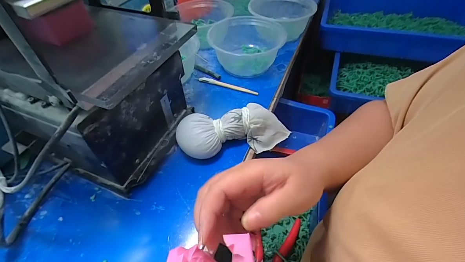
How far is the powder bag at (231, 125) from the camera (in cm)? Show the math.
Endpoints: (177, 142), (281, 122)
Real size ≈ 14.4 cm
Size in the image = √((281 − 177)² + (142 − 122)²) = 106 px
Focal length ≈ 240 px
Distance = focal length × real size / size in the image = 240 × 14.4 / 106 = 32.6 cm
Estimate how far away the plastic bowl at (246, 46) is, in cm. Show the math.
Endpoints: (206, 37), (286, 37)
Real size ≈ 15.0 cm
Size in the image = 286 − 206 = 80 px
Distance = focal length × real size / size in the image = 240 × 15.0 / 80 = 45.0 cm
